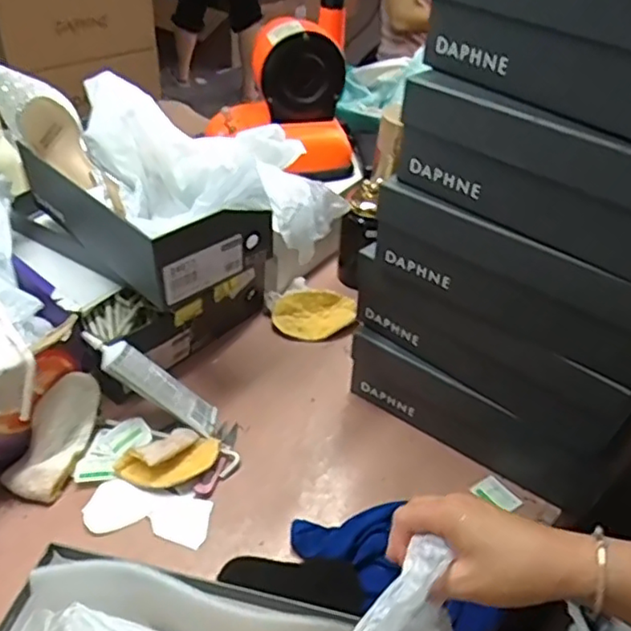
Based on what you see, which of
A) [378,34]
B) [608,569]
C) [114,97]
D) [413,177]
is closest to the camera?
[608,569]

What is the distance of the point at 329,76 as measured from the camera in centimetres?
89.8

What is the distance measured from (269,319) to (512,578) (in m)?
0.532

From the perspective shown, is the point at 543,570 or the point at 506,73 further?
the point at 506,73

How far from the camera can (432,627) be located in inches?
16.91

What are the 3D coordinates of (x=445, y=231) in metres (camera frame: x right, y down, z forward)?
(0.118, -0.076, 0.575)

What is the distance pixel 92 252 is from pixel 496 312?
1.525ft

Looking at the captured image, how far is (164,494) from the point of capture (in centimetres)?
65.7

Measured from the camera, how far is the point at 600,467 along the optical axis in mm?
606

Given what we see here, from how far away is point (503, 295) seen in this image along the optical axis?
0.566 m

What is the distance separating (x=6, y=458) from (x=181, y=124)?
0.984m

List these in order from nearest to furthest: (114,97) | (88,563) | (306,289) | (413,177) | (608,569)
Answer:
(608,569)
(88,563)
(413,177)
(114,97)
(306,289)

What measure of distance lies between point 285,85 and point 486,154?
45.4 cm

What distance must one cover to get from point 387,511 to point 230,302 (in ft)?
1.133

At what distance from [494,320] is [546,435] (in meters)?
0.134

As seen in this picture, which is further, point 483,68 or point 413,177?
point 413,177

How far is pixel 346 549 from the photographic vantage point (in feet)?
1.951

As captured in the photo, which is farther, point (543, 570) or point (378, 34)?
point (378, 34)

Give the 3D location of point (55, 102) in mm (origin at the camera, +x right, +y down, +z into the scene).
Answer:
(-296, -243, 726)

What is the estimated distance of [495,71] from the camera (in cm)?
50.8

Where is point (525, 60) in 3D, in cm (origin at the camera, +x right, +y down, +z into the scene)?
(15.9, -19.3, 48.2)

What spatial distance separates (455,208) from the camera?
565 mm

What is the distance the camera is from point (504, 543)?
0.405m
